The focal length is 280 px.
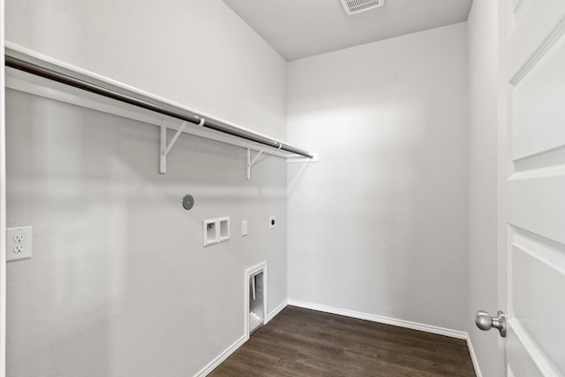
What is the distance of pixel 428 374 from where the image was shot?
191 cm

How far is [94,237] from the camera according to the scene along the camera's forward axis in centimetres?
122

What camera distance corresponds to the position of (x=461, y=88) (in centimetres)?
239

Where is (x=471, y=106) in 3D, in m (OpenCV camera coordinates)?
(1.43, -0.62, 2.14)

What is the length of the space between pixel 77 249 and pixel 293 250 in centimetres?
216

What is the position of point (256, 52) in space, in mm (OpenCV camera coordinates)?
(-240, -1236, 2527)

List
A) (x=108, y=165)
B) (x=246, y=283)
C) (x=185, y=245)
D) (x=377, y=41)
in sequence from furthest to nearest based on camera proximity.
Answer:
1. (x=377, y=41)
2. (x=246, y=283)
3. (x=185, y=245)
4. (x=108, y=165)

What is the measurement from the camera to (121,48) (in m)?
1.34

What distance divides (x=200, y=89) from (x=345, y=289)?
2255 mm

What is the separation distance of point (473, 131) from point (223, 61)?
6.27ft

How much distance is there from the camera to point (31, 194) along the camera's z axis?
1012 mm

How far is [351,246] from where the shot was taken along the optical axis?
2770 millimetres

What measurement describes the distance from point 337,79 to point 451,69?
3.26 feet

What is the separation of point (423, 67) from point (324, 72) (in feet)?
3.00

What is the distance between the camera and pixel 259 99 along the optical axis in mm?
2560

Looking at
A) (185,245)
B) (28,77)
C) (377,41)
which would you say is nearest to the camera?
(28,77)

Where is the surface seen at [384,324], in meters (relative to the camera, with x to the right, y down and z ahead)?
(0.94, 1.27, 2.60)

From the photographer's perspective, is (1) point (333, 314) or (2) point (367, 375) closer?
(2) point (367, 375)

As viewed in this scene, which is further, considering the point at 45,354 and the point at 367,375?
the point at 367,375

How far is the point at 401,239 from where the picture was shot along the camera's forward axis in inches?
102

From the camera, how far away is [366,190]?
2.71 metres

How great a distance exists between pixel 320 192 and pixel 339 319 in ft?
4.12

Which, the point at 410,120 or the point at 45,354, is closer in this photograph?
the point at 45,354
